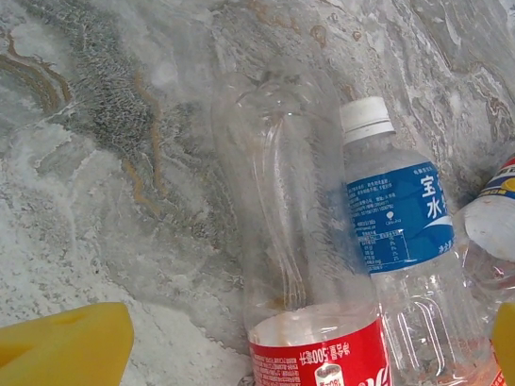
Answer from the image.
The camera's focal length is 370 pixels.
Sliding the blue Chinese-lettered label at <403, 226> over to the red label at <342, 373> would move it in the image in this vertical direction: down.
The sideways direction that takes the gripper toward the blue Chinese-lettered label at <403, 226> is right.
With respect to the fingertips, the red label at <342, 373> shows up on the right side of the frame.
